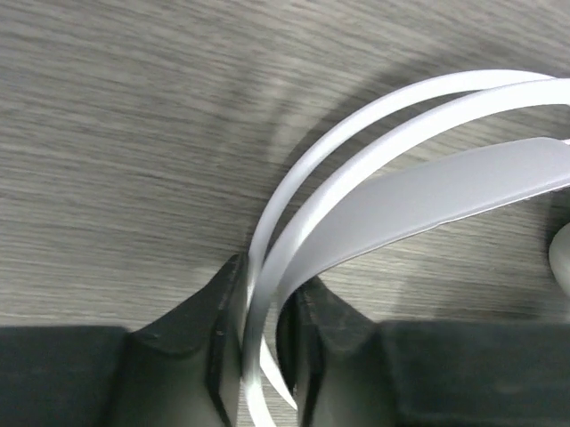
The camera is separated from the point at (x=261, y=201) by 0.140 m.
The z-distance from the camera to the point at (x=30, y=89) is 0.107 m.
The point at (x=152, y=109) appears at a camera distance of 0.117 m.
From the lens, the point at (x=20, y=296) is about 0.135 m away.
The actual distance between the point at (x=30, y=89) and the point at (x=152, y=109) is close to 0.034 m.
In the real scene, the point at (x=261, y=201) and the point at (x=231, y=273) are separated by 0.035 m, point to point.
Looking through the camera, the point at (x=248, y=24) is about 0.113 m away.
